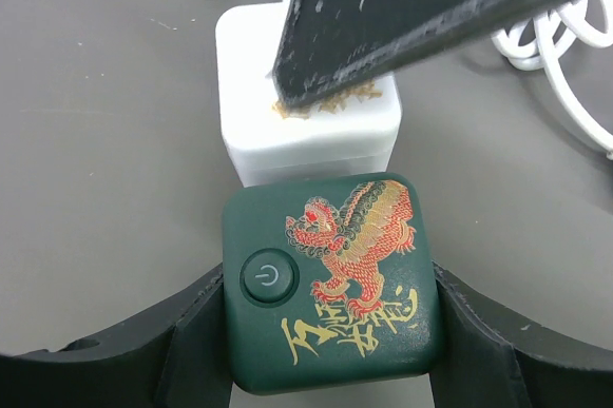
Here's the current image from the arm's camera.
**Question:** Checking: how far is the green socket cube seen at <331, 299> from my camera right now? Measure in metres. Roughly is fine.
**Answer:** Estimated at 0.10 metres.

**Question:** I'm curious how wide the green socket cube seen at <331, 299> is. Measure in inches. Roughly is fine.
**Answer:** About 2 inches, judging by the image.

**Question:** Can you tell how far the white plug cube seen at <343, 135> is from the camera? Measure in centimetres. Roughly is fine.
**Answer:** That's 13 centimetres.

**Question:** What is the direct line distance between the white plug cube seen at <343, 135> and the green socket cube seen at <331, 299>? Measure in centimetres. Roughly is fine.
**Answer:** About 5 centimetres, straight-line.

